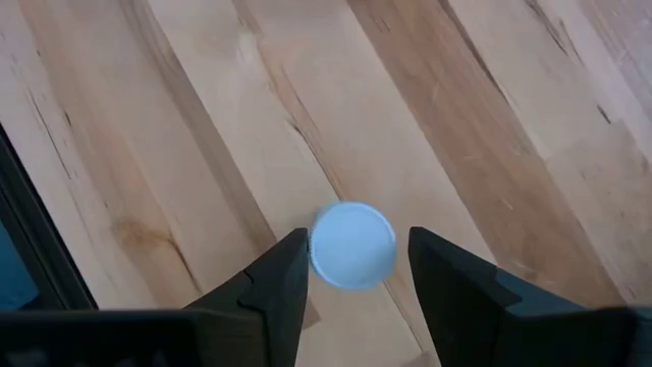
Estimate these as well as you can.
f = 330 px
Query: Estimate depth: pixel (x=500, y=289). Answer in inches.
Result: approximately 2.6 inches
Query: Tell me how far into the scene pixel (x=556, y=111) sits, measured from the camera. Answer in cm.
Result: approximately 15.9 centimetres
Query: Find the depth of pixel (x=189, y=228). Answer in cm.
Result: approximately 16.3 centimetres
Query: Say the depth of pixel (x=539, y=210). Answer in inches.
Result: approximately 6.2 inches
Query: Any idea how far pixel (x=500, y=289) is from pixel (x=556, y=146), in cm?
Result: approximately 12.6 centimetres
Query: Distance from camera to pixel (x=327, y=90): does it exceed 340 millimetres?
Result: no
